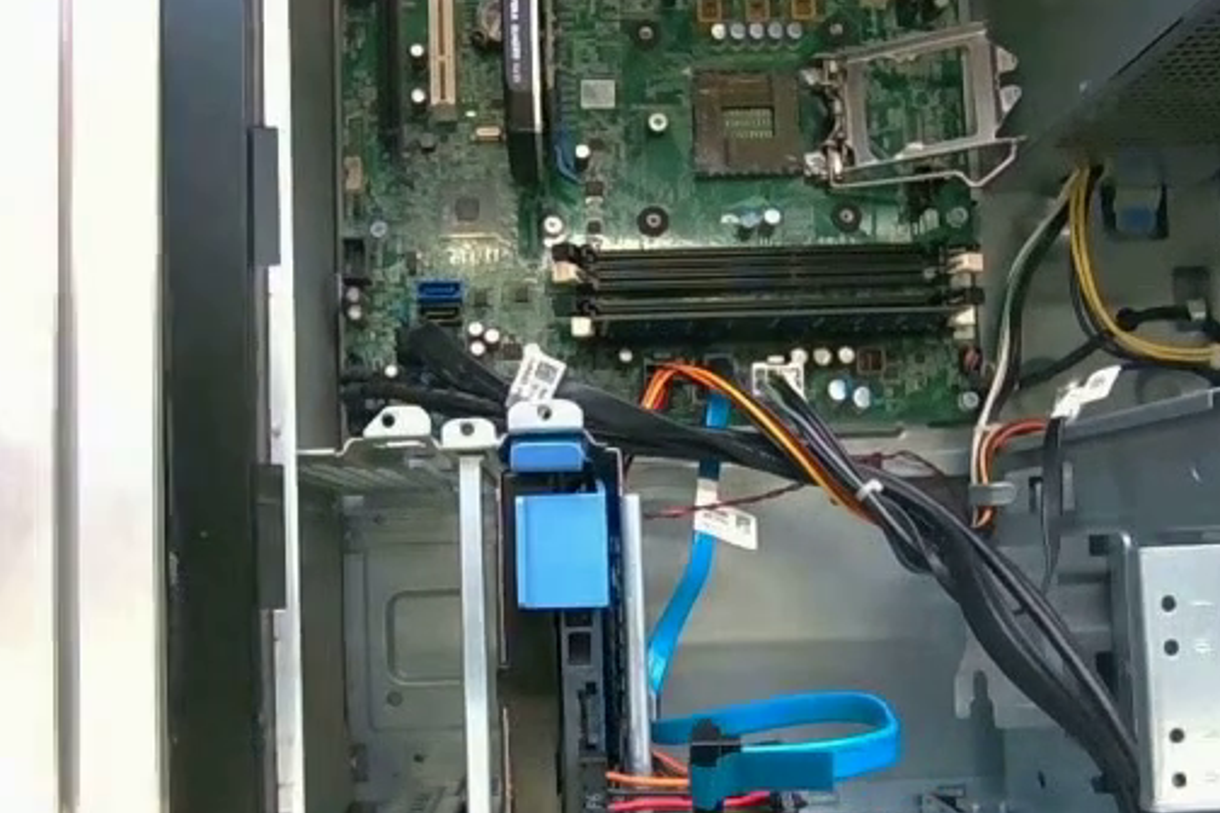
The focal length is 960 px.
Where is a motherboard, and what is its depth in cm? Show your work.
Location: (654, 134)
Edge pixels: (342, 168), (979, 168)
Apparent size = 979 − 342 = 637 px
True size ≈ 24.0 cm
Depth = focal length × true size / apparent size = 960 × 24.0 / 637 = 36.2 cm
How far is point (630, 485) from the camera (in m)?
0.321
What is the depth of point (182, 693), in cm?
20.1
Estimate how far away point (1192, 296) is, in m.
0.380
